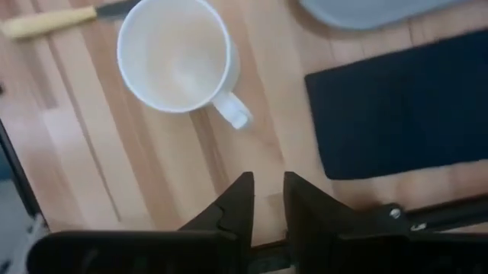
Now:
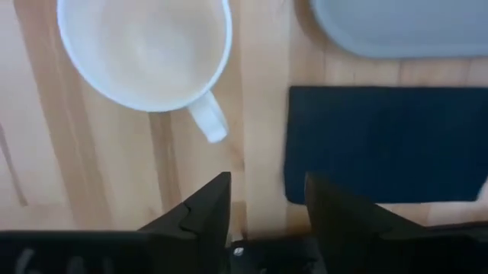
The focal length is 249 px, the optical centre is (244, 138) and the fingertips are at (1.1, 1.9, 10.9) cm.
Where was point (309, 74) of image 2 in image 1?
[319, 62]
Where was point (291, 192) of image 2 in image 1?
[330, 171]
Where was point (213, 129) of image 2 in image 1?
[236, 117]
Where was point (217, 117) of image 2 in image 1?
[238, 107]
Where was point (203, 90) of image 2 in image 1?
[219, 84]
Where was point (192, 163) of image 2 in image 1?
[236, 162]
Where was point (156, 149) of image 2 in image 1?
[205, 154]
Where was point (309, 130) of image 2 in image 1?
[332, 110]
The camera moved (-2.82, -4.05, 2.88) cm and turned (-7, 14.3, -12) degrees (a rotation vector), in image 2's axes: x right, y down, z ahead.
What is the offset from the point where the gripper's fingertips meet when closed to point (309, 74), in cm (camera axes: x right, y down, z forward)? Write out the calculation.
In image 1: (319, 62)
Lens distortion: small
Corrected for the turn = (319, 62) rotated by (7, -14.3, 12) degrees = (274, 43)
Parallax in x = 274 - 309 = -35 px
Pixels from centre = 274 - 244 = 30 px
Depth = (focal length * move right - pixels from centre * move ahead) / parallax = (249 * (-2.82) - 30 * 2.88) / (-35) = (-702.18 - 86.4) / (-35) = -788.58 / (-35) = 22.5 cm
Right of the camera = (x - centre x) * depth / focal length = (309 - 244) * 22.5 / 249 = 5.9 cm
Down from the camera = (y - centre y) * depth / focal length = (74 - 138) * 22.5 / 249 = -5.8 cm
From the fingertips = (right, down, depth) - fingertips = (5.9, -5.8, 22.5) - (1.1, 1.9, 10.9) = (4.8, -7.7, 11.6) cm
If I closed now, would that point be between the fingertips? no
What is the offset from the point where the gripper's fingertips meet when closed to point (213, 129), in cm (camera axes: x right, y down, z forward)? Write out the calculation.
In image 1: (236, 117)
Lens distortion: small
Corrected for the turn = (236, 117) rotated by (7, -14.3, 12) degrees = (180, 76)
Parallax in y = 76 - 129 = -53 px
Pixels from centre = 76 - 138 = -62 px
Depth = (focal length * move down - pixels from centre * move ahead) / parallax = (249 * (-4.05) - (-62) * 2.88) / (-53) = (-1008.45 - (-178.56)) / (-53) = -829.89 / (-53) = 15.7 cm
Right of the camera = (x - centre x) * depth / focal length = (213 - 244) * 15.7 / 249 = -2.0 cm
Down from the camera = (y - centre y) * depth / focal length = (129 - 138) * 15.7 / 249 = -0.6 cm
From the fingertips = (right, down, depth) - fingertips = (-2.0, -0.6, 15.7) - (1.1, 1.9, 10.9) = (-3.1, -2.5, 4.8) cm
If I closed now, would that point be between the fingertips? no
